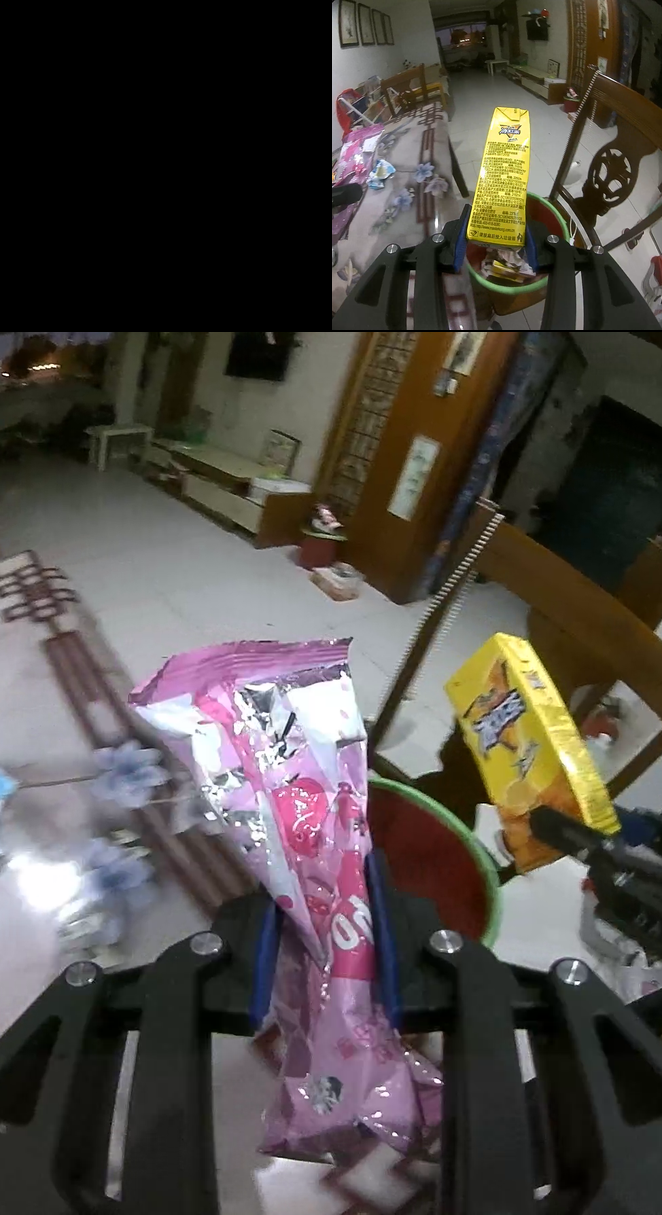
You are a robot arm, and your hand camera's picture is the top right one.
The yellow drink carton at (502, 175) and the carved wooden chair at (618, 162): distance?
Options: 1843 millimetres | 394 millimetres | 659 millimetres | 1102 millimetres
394 millimetres

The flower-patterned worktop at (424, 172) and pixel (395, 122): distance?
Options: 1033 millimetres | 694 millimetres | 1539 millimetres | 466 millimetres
466 millimetres

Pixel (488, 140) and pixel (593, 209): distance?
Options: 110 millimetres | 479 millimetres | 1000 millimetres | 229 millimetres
479 millimetres

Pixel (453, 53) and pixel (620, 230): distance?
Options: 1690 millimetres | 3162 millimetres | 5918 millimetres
5918 millimetres

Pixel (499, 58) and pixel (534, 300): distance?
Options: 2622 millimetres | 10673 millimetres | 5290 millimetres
5290 millimetres

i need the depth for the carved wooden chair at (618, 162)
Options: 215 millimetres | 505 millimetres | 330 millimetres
330 millimetres

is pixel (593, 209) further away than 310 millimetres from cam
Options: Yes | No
Yes

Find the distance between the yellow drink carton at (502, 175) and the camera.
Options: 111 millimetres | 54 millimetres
111 millimetres

